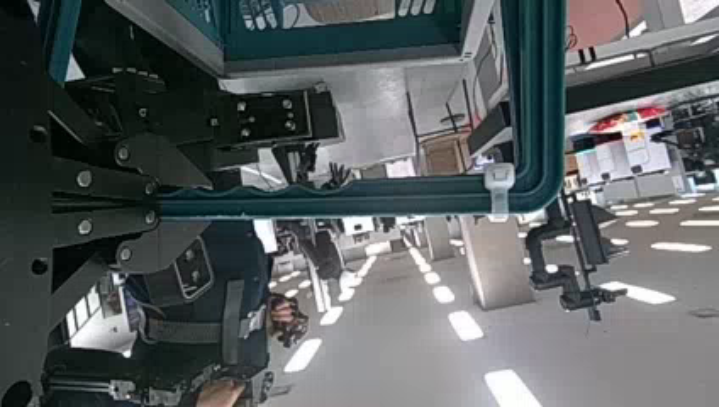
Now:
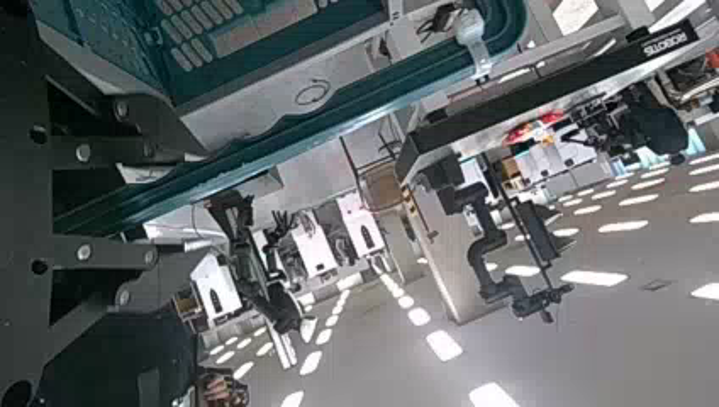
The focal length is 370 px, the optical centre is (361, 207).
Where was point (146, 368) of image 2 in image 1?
[235, 278]
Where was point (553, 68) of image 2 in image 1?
[670, 57]
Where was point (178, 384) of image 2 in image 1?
[256, 299]
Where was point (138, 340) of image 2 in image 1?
[228, 250]
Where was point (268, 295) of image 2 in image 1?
[315, 242]
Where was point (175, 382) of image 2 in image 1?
[253, 297]
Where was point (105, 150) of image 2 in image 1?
on the gripper
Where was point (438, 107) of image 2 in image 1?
hidden
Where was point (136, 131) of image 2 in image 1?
on the gripper
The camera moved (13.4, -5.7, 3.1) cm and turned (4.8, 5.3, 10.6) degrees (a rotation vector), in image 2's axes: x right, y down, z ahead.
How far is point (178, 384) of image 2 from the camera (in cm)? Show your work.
Match in image 1: (256, 299)
Lens distortion: small
Without the rotation = (256, 299) rotated by (-4.8, -5.3, -10.6) degrees = (238, 358)
Parallax in x = 238 − 178 = 60 px
Pixels from centre = 238 − 361 = -123 px
Depth = (focal length × move right − pixels from centre × move ahead) ÷ parallax = (370 × 13.4 − (-123) × 3.1) ÷ 60 = (4958 − (-381.3)) ÷ 60 = 5339.3 ÷ 60 = 89.0 cm
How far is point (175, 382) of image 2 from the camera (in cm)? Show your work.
Match in image 1: (253, 297)
Lens distortion: small
Without the rotation = (253, 297) rotated by (-4.8, -5.3, -10.6) degrees = (234, 357)
Parallax in x = 234 − 175 = 59 px
Pixels from centre = 234 − 361 = -127 px
Depth = (focal length × move right − pixels from centre × move ahead) ÷ parallax = (370 × 13.4 − (-127) × 3.1) ÷ 59 = (4958 − (-393.7)) ÷ 59 = 5351.7 ÷ 59 = 90.7 cm
